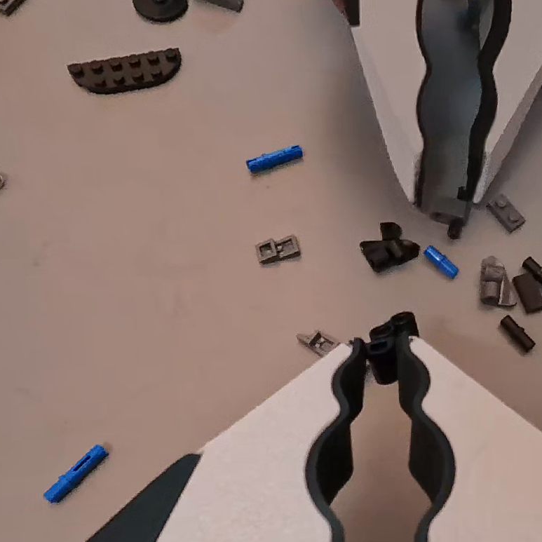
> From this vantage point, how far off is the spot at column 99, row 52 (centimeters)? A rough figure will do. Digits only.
30
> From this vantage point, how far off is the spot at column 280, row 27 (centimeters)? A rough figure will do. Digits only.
30
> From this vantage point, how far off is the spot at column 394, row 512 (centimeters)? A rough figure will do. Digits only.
18
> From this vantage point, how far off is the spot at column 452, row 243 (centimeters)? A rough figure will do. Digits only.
24
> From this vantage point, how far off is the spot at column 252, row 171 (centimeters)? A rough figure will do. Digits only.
26
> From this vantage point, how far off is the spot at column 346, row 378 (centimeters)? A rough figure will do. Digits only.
11
